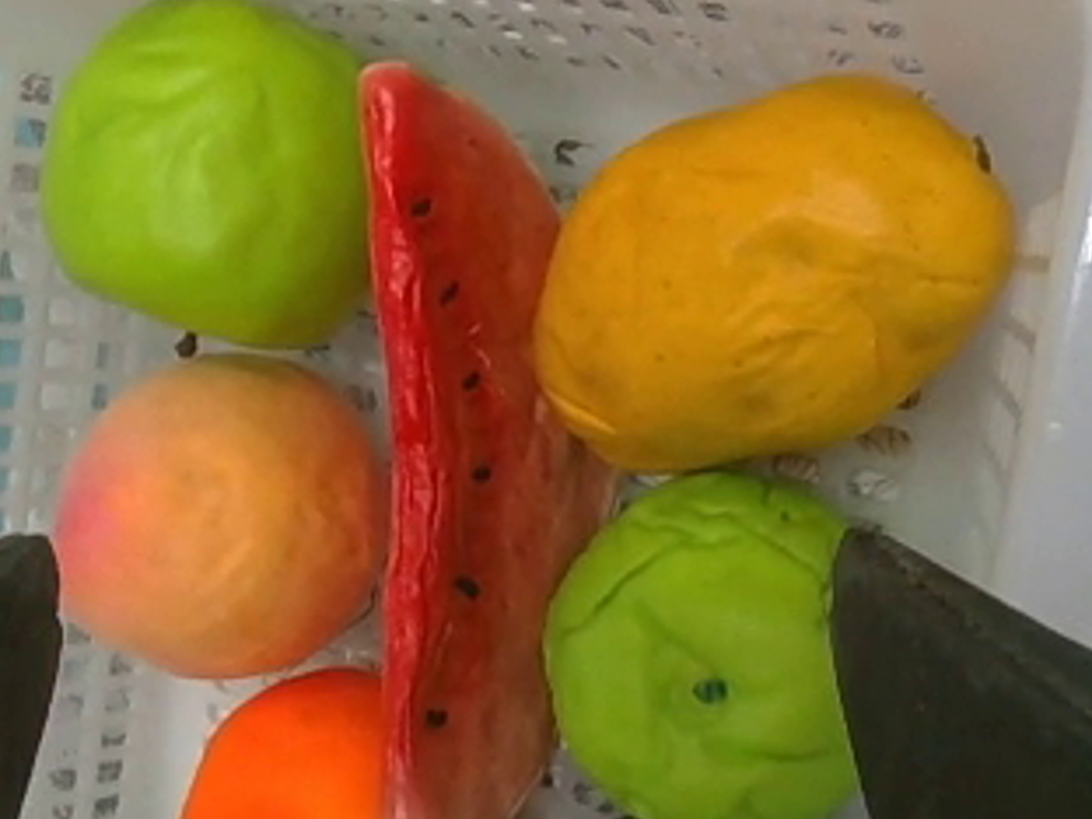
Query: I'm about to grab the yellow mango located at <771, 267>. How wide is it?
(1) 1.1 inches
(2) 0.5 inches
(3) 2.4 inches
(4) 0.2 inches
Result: 3
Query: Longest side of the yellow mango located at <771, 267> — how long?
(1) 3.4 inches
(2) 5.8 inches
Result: 1
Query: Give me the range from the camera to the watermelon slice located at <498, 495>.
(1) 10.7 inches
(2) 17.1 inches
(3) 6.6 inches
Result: 1
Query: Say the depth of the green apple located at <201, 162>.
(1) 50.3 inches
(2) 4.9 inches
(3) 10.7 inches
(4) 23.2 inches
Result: 3
